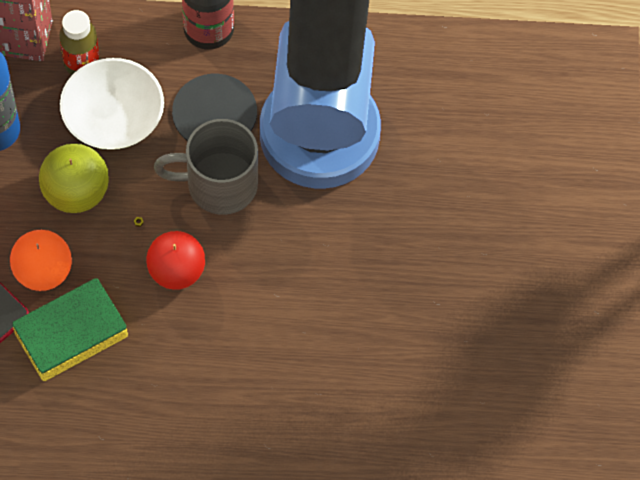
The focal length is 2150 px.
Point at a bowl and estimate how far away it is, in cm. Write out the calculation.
Position in the image: (111, 103)
Edge pixels: (67, 125), (157, 81)
Apparent size = √((157 − 67)² + (125 − 81)²) = 100 px
True size ≈ 11.4 cm
Distance from the camera = focal length × true size ÷ apparent size = 2150 × 11.4 ÷ 100 = 245.1 cm
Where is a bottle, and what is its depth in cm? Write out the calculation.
Position in the image: (78, 41)
Edge pixels: (61, 44), (96, 38)
Apparent size = √((96 − 61)² + (44 − 38)²) = 36 px
True size ≈ 3.9 cm
Distance from the camera = focal length × true size ÷ apparent size = 2150 × 3.9 ÷ 36 = 232.9 cm
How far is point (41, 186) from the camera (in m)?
2.37
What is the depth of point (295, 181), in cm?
242.0
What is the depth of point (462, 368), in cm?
233.9
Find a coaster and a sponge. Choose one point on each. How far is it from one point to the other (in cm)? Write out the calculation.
Coaster: pixel (213, 103), depth ≈ 246.5 cm
Sponge: pixel (70, 329), depth ≈ 231.6 cm
Offset across the image ≈ 29.3 cm
Depth offset = 246.5 − 231.6 = 14.9 cm
Total distance = √(offset across the image² + depth offset²) = √(29.3² + 14.9²) = 32.9 cm
